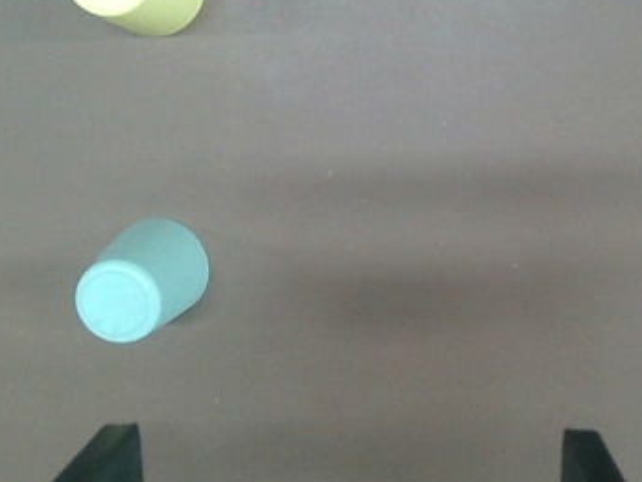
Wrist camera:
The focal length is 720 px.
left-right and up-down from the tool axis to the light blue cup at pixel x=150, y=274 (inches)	6.0 left / 1.2 down
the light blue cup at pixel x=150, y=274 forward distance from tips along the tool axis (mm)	295
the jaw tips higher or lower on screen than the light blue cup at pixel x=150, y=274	lower
